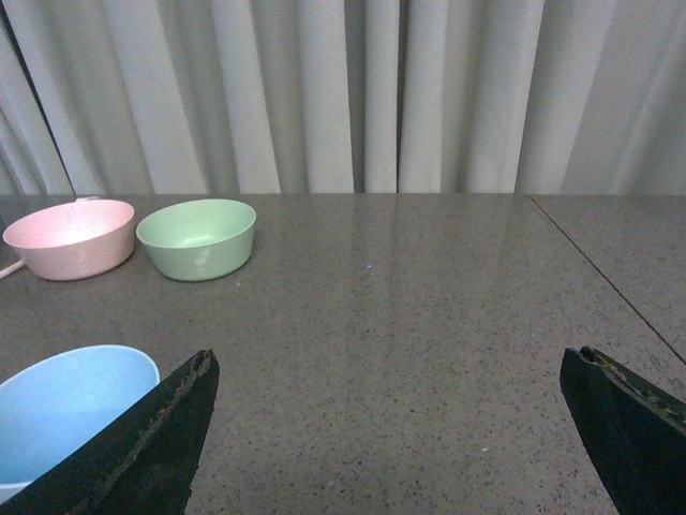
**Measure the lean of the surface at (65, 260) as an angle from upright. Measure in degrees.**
13 deg

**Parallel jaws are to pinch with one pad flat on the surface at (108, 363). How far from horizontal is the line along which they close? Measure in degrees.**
12 deg

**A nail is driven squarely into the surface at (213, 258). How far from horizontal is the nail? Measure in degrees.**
16 deg

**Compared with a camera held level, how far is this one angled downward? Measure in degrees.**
29 deg

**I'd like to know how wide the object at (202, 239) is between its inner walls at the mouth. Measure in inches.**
4.5 inches

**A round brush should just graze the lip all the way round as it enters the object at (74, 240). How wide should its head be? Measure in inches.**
4.3 inches

